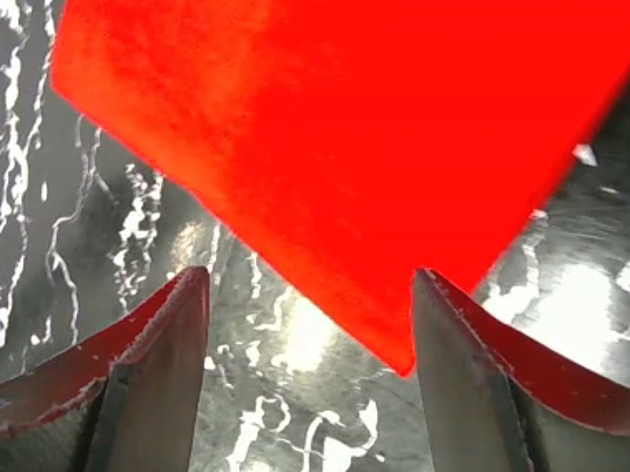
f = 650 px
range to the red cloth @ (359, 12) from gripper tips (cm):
12.5
